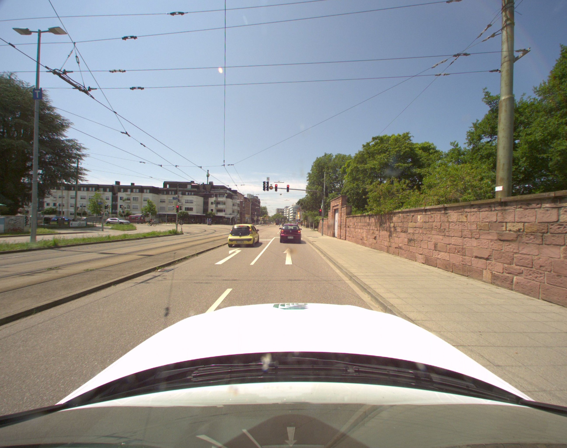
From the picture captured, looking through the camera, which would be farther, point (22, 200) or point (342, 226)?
point (22, 200)

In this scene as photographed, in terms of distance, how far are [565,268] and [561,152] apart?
1871cm

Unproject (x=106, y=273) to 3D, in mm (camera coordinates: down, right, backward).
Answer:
(1412, -5079, -5958)

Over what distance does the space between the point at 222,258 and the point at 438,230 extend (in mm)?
8185

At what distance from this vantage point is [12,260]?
7514 millimetres

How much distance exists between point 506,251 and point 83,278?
9989 mm

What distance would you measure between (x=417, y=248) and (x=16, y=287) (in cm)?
1105

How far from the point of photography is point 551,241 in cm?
377

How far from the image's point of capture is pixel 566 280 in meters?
3.54

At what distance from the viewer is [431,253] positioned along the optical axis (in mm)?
6927

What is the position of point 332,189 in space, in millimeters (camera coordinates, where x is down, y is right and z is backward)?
(-6023, 8235, -39029)

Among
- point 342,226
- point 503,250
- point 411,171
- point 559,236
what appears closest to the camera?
point 559,236

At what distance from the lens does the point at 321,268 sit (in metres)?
7.09

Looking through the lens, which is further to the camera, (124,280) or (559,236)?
(124,280)

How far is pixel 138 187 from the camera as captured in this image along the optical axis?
71.8 metres

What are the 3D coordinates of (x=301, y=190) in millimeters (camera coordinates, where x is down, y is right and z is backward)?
(-3823, 1746, -25378)

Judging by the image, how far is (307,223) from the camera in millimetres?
69713

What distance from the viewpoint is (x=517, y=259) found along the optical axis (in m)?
4.33

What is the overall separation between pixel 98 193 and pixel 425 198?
94160 millimetres

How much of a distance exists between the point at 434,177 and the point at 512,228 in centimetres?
570

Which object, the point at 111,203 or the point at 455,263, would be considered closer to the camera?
the point at 455,263

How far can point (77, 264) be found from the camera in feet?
23.3

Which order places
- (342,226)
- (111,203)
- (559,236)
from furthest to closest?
(111,203), (342,226), (559,236)
